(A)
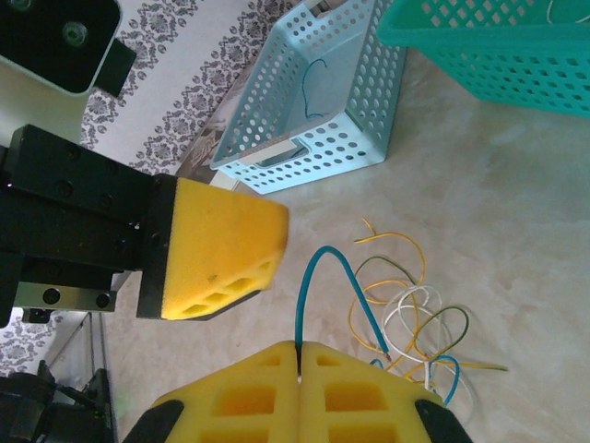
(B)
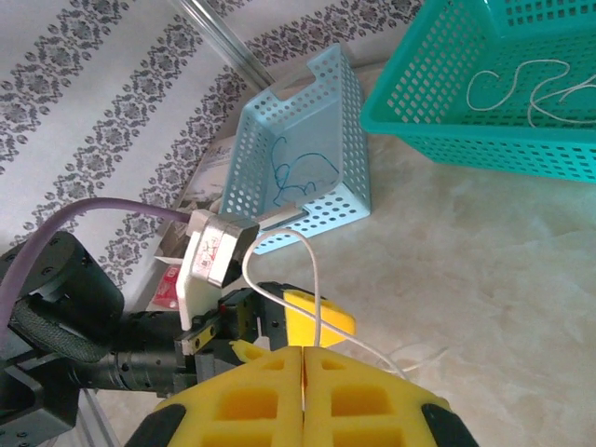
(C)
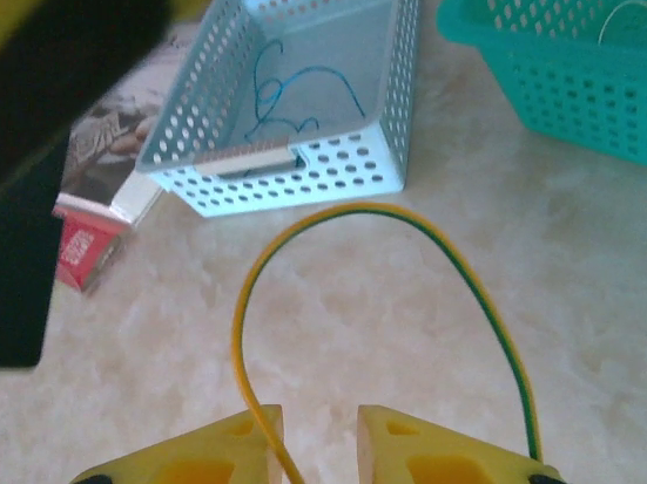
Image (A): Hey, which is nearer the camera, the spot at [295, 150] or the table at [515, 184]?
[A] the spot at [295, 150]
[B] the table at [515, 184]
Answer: B
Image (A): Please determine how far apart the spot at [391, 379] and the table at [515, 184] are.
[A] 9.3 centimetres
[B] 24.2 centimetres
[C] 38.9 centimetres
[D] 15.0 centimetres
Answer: B
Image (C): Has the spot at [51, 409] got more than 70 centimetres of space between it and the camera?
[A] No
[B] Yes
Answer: A
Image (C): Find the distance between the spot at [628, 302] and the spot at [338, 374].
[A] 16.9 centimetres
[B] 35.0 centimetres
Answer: A
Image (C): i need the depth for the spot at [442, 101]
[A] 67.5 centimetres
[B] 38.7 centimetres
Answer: B
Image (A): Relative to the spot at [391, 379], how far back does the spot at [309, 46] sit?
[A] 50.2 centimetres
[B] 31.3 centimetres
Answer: A
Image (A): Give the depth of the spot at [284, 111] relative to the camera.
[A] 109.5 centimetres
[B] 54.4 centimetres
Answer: B
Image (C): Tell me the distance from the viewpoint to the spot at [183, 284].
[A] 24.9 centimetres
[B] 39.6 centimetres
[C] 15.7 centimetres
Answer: B
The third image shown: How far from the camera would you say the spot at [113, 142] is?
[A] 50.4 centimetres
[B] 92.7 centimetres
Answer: A
